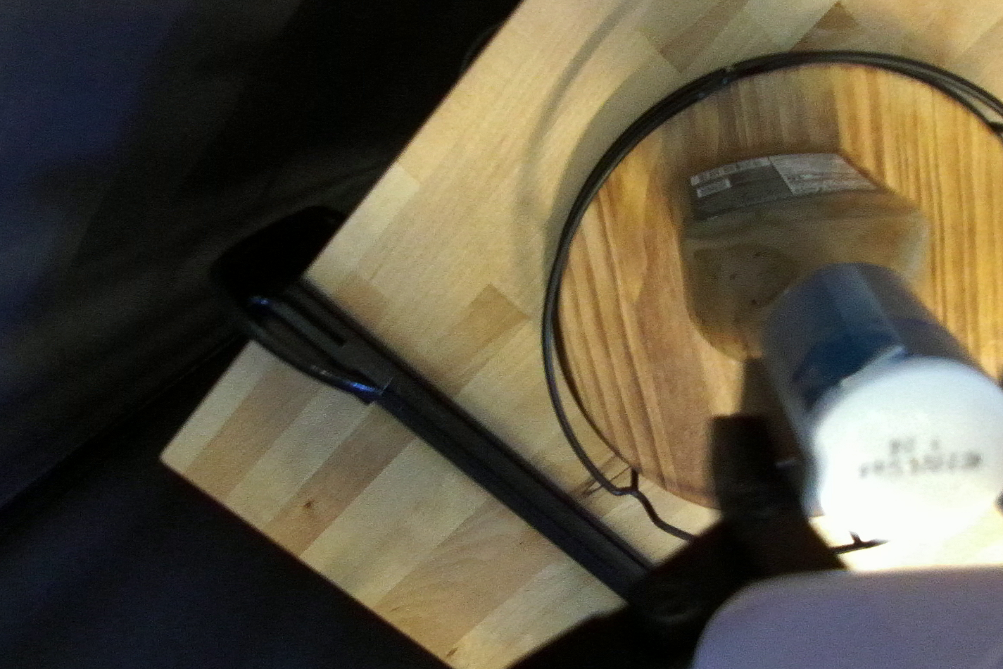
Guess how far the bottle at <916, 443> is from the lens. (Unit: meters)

0.137 meters.

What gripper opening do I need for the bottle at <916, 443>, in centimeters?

6.0 centimeters.

